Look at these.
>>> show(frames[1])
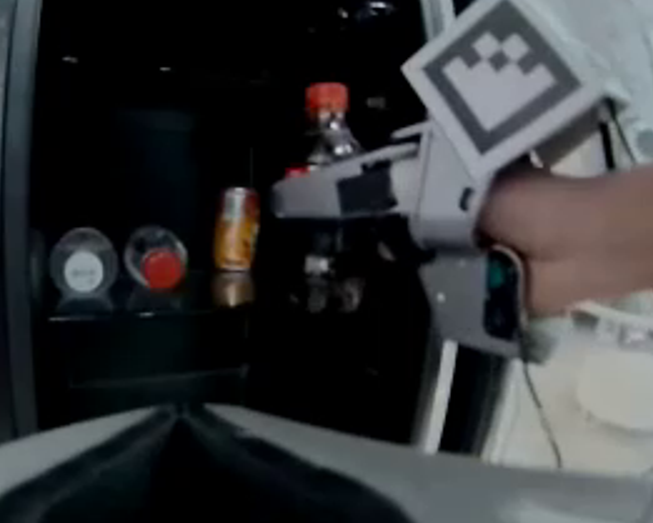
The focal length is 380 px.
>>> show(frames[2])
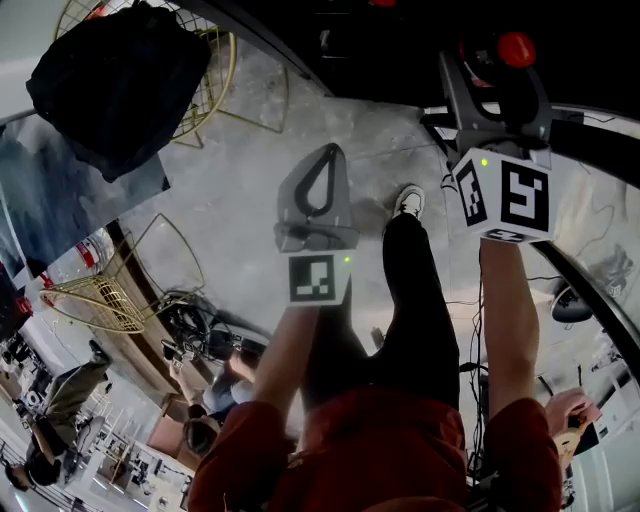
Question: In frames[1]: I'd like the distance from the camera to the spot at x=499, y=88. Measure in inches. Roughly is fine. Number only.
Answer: 6

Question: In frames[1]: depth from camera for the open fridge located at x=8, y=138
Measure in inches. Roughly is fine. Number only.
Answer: 5

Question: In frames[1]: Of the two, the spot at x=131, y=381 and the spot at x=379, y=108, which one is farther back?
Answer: spot at x=131, y=381

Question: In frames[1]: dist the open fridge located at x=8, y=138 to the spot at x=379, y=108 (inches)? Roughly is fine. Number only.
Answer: 13

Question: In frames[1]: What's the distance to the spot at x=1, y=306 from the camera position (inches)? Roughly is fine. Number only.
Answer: 6

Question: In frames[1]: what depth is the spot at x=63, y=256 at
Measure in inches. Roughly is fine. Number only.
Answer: 9

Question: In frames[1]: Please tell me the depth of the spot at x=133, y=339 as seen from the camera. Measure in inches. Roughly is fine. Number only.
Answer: 18

